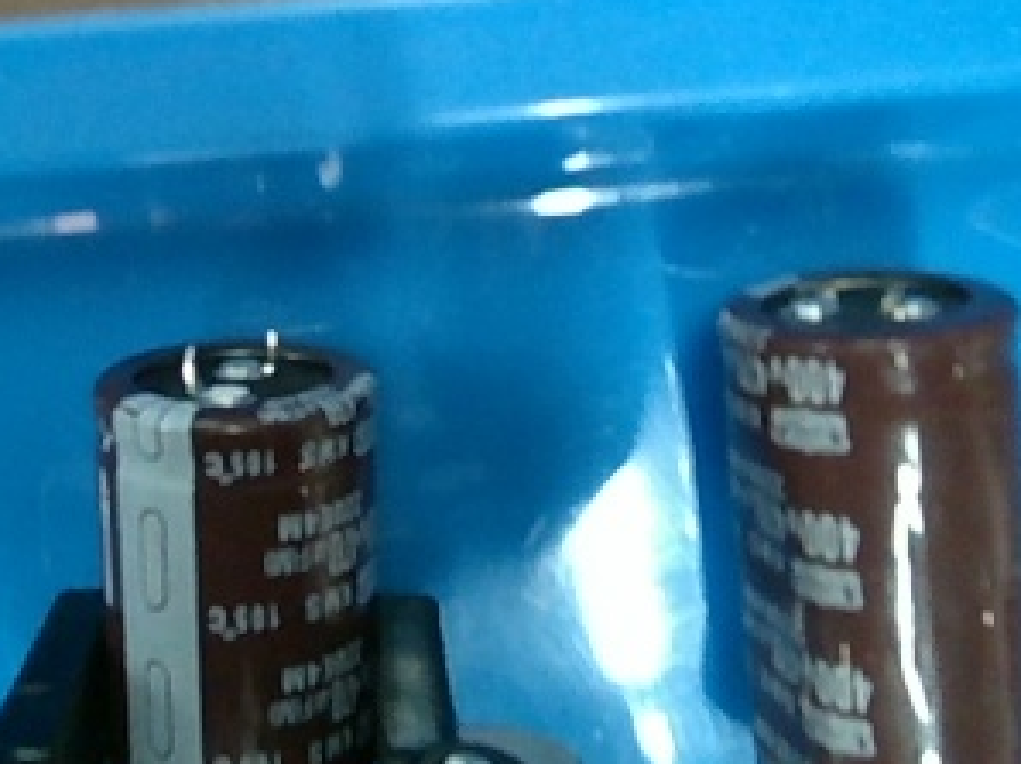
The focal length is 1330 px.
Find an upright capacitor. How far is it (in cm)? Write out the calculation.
Pixel: (241, 587)
Endpoints: (104, 585), (371, 585)
Apparent size = 371 − 104 = 267 px
Actual size ≈ 2.7 cm
Depth = focal length × actual size / apparent size = 1330 × 2.7 / 267 = 13.4 cm
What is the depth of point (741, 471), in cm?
14.5
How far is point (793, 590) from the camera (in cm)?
14.0
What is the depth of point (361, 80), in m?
0.120
